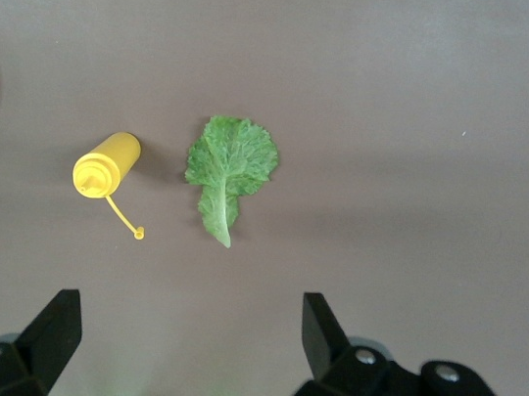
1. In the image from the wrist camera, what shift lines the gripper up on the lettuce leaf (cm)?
right by 2.7 / up by 1.6
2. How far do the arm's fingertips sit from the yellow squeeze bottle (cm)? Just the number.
24.3
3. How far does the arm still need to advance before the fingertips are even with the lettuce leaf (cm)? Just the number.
34.1
